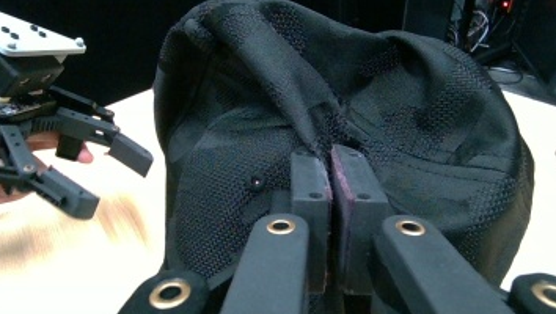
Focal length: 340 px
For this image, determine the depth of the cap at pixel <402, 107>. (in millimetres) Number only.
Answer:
123
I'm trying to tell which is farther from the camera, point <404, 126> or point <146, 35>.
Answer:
point <146, 35>
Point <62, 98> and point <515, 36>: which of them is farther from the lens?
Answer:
point <515, 36>
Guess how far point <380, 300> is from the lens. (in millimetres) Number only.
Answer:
69
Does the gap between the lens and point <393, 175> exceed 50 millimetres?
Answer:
Yes
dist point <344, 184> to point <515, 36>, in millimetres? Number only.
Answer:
2178
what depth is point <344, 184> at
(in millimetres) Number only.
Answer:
84
